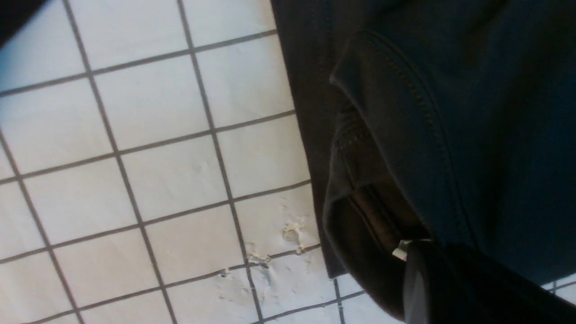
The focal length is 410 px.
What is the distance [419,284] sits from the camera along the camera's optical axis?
0.102m

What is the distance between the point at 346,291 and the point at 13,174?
0.616 ft

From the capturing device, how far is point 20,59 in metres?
0.183

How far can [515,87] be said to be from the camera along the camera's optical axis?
187mm

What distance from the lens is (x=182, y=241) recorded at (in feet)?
0.722

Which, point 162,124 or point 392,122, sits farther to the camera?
point 162,124

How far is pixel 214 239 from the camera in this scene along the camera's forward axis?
22.2cm

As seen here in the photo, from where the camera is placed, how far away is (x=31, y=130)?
0.632 ft

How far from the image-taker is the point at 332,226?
0.191 meters

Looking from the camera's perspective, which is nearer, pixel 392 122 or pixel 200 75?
pixel 392 122

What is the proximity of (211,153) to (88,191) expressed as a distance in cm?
6.4

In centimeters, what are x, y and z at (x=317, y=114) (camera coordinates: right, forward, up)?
(1.4, 20.3, 2.6)

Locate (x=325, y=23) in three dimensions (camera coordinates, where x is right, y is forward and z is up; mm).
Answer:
(16, 188, 66)

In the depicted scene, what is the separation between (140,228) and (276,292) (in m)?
0.085

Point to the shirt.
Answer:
(472, 112)

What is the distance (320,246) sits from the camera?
0.761 ft

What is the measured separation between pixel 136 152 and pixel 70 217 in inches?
1.91

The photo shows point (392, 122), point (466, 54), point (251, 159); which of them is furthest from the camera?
point (251, 159)
